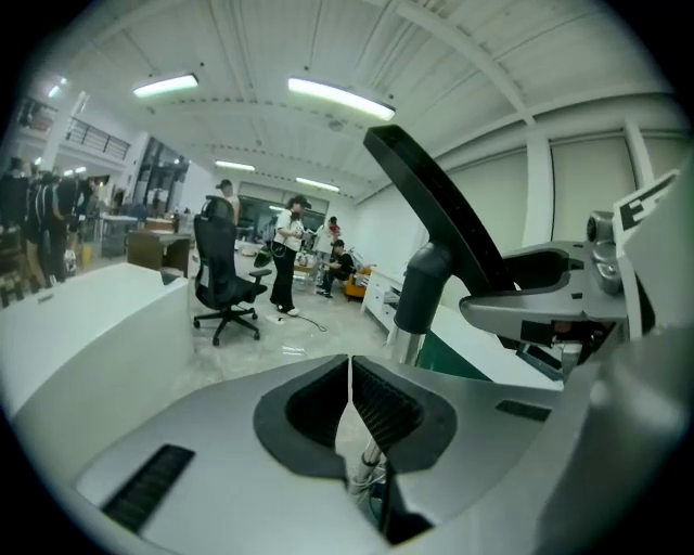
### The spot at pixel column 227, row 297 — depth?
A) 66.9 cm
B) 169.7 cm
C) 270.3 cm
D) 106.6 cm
D)

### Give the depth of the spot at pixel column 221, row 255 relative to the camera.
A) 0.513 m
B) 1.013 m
B)

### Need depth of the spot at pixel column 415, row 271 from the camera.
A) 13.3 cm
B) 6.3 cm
A)

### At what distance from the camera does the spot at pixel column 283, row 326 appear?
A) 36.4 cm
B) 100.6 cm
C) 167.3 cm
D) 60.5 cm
C)

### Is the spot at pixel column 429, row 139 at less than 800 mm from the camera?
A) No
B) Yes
A)

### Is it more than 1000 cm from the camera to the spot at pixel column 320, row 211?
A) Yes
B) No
B)

